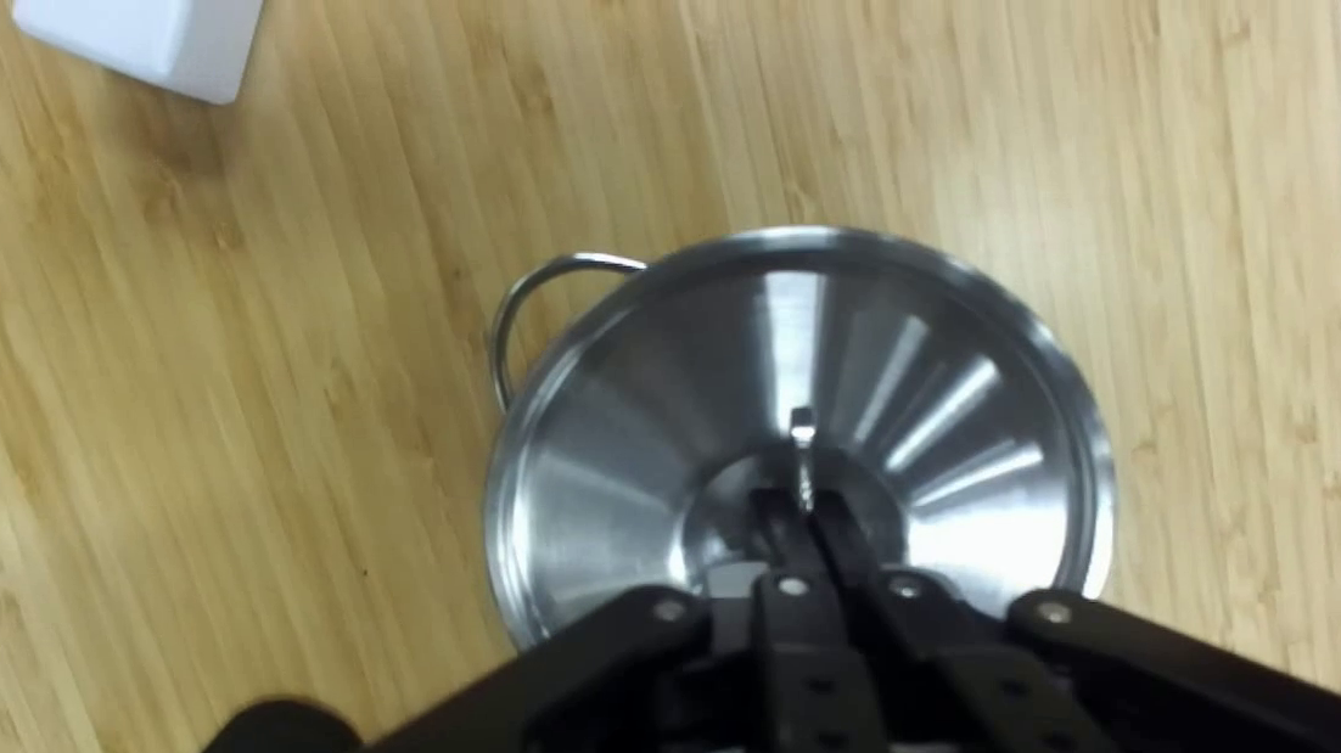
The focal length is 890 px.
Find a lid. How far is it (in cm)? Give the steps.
Pixel: (621, 449)
Opposite edges: (495, 449), (1097, 406)
Size in pixels = √((1097 − 495)² + (449 − 406)²) = 604 px
Physical size ≈ 11.6 cm
Depth = focal length × physical size ÷ size in pixels = 890 × 11.6 ÷ 604 = 17.1 cm
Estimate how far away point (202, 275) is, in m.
0.24
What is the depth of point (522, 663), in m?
0.11
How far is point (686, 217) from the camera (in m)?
0.23
